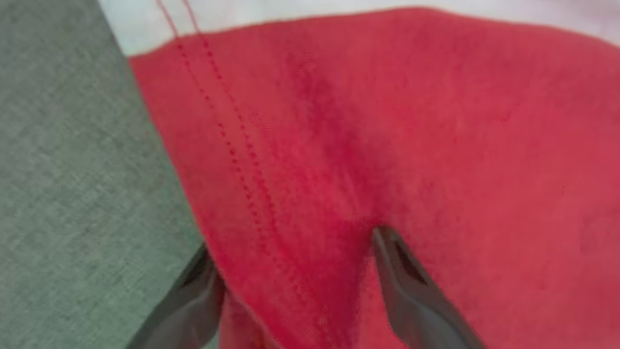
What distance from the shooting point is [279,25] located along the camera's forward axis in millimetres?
89

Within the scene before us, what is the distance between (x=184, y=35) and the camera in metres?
0.085

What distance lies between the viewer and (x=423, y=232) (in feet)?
0.354

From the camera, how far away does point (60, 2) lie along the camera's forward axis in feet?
0.275

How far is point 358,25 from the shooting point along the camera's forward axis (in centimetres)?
9.3

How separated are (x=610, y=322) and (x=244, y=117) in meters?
0.185

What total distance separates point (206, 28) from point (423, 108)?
0.209ft

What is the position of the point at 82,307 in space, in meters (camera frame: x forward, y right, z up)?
(0.093, -0.064, -0.038)

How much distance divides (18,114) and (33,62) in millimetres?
14

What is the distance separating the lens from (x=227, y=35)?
8.7cm

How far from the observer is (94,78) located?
8.7cm

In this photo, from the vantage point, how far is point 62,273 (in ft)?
0.298

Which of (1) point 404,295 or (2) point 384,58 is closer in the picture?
(1) point 404,295

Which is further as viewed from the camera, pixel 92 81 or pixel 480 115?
pixel 480 115

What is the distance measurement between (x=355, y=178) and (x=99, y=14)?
0.079 meters

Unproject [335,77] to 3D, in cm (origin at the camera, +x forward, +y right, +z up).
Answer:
(9.6, 0.7, 2.6)

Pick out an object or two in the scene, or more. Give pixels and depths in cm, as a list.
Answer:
- red cloth (480,173): 11.3 cm

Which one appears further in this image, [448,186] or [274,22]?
[448,186]
